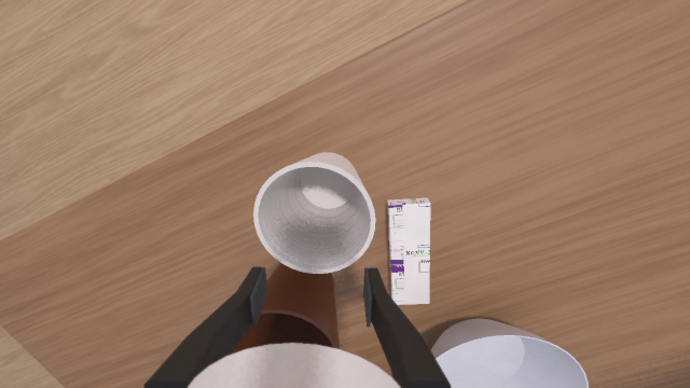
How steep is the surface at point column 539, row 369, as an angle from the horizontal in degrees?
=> 57°
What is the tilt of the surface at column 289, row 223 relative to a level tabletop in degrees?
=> 82°
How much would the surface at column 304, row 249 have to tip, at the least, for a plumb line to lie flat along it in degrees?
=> 8°
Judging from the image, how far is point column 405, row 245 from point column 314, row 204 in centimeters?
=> 8.9 cm
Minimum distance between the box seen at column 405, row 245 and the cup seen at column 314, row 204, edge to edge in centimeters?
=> 2.6 cm
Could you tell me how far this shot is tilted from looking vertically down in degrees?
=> 20°
